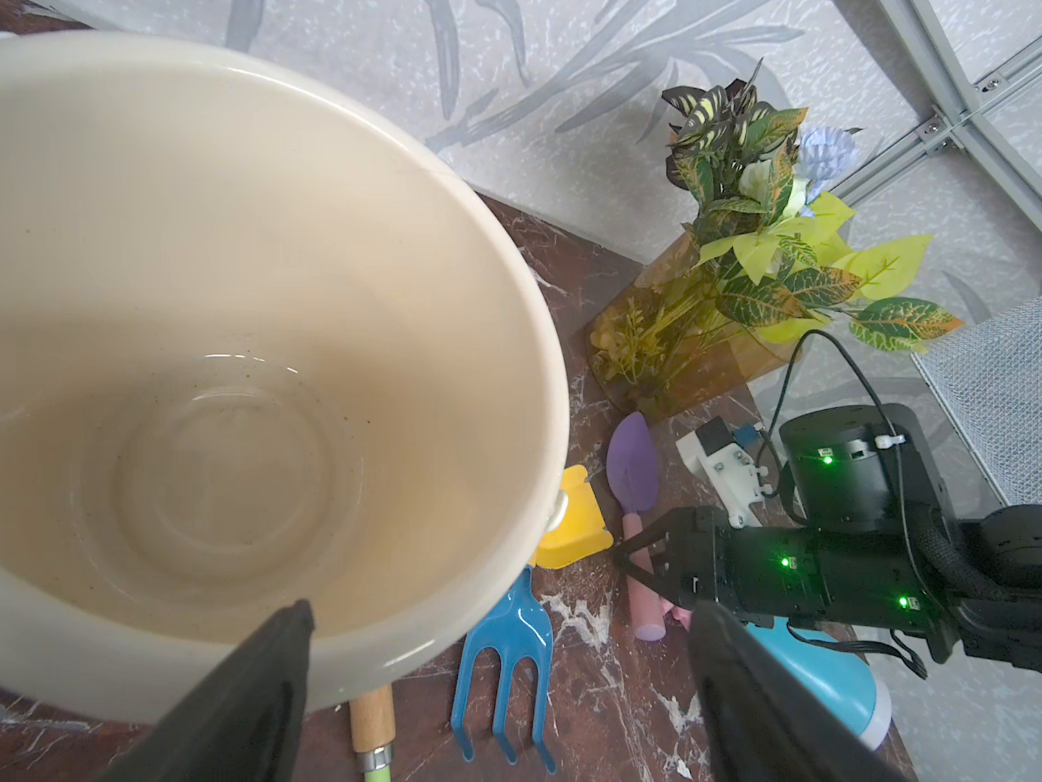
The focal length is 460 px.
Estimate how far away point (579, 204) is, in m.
0.66
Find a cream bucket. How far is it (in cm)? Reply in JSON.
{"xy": [543, 355], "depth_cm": 20.3}
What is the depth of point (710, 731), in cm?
8.6
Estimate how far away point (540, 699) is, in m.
0.32
